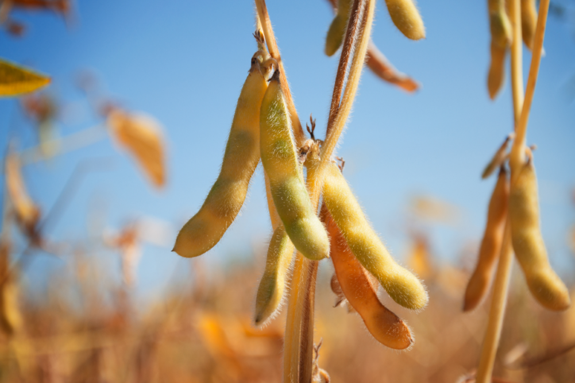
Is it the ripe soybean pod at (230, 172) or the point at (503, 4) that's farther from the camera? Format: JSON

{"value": "point at (503, 4)"}

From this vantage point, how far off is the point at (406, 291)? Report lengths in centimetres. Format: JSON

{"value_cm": 12.9}

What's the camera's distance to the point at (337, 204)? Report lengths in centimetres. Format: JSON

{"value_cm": 12.8}

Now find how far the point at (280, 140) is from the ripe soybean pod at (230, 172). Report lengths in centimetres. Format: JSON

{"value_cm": 1.5}

